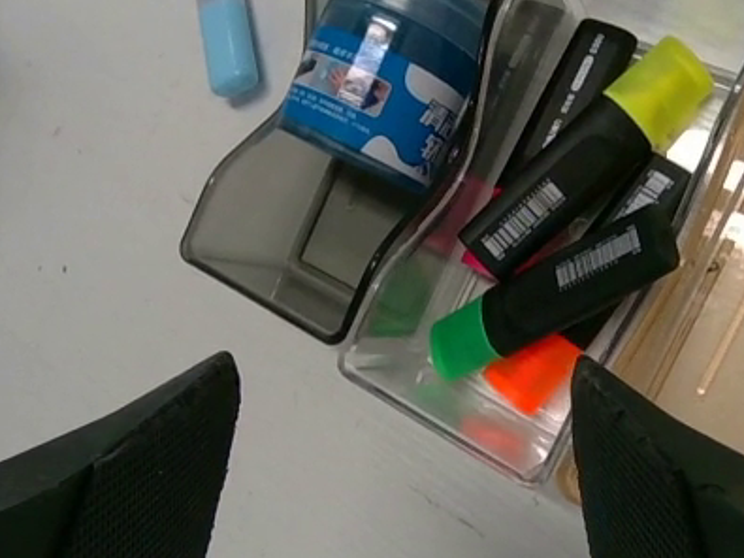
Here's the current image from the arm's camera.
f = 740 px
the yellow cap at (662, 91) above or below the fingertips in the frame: above
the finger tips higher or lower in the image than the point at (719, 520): higher
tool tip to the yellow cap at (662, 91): 16.4 centimetres
